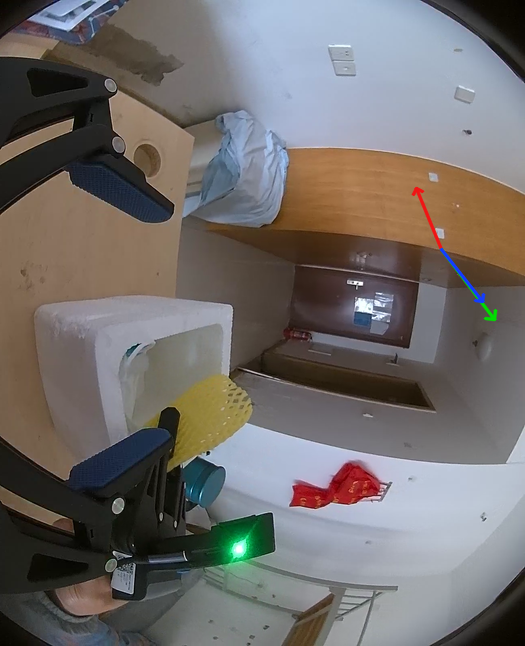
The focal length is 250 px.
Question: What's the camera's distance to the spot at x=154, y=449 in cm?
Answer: Around 9.0 centimetres

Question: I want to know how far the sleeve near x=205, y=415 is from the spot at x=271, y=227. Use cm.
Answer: Around 143.7 centimetres

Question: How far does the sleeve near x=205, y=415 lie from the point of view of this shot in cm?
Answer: Around 22.8 centimetres

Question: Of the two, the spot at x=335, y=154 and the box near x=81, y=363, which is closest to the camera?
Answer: The box near x=81, y=363

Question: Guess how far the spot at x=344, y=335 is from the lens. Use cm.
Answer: Around 372.9 centimetres

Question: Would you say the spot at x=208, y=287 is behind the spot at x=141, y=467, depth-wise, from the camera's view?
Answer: Yep

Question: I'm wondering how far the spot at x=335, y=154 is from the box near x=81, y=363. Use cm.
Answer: Around 165.8 centimetres

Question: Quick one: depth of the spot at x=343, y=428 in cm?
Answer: Around 154.7 centimetres

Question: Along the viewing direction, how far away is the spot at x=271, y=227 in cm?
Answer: Around 146.7 centimetres

